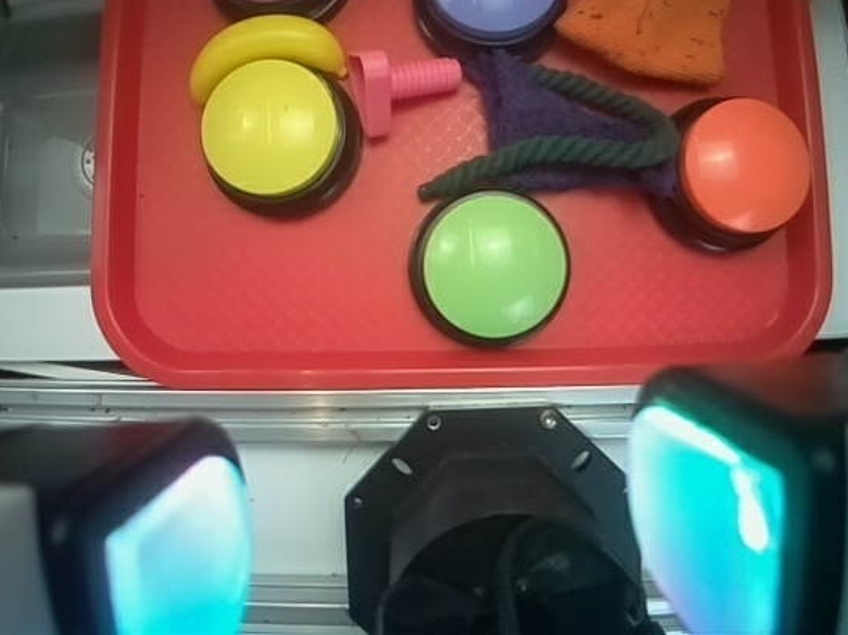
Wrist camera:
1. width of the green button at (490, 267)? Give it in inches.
approx. 3 in
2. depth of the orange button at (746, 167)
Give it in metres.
approx. 0.26 m
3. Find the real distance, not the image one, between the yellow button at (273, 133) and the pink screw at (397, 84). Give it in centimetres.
approx. 7 cm
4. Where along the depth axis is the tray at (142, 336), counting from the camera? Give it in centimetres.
approx. 30 cm
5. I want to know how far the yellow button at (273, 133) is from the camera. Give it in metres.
approx. 0.27 m
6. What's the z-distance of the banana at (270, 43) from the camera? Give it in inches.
approx. 11 in
